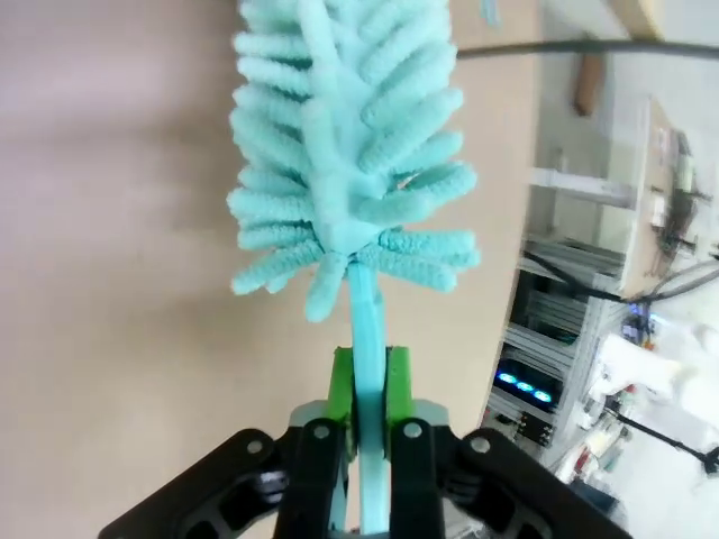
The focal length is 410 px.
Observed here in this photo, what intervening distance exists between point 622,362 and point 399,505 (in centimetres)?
132.5

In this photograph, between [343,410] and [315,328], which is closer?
[343,410]

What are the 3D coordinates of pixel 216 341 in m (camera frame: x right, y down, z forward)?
(-0.078, 0.035, 0.211)

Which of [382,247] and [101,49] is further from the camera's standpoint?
[101,49]

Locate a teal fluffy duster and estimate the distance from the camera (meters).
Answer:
[343, 146], 0.097 meters

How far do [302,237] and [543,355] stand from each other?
1340 millimetres

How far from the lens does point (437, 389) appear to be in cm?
34.7

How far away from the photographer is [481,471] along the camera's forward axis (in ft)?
0.283

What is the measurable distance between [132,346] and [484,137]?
0.282m

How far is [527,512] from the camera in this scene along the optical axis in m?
0.073

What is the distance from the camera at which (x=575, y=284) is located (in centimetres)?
114.2

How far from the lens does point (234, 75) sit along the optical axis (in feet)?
0.574

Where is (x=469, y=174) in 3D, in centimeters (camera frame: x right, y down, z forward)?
(3.1, -2.9, 10.7)

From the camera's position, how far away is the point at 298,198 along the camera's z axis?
112 mm

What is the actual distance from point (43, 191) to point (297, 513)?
165mm

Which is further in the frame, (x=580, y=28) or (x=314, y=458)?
(x=580, y=28)

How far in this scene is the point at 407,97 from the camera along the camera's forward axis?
99 mm

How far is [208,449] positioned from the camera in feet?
0.740
